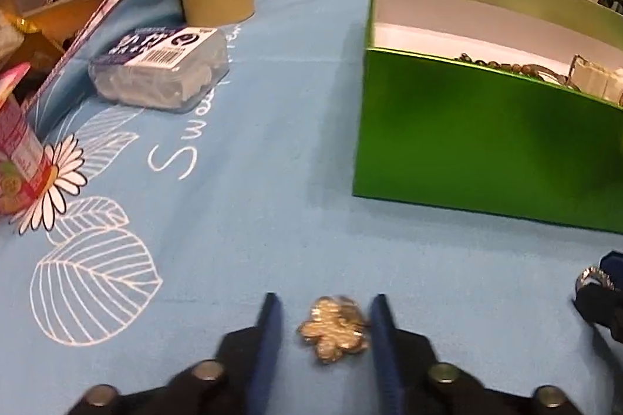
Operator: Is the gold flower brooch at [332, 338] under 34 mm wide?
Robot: yes
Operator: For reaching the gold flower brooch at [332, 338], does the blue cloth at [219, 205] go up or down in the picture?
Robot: down
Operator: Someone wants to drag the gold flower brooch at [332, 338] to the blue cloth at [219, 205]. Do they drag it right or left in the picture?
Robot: left
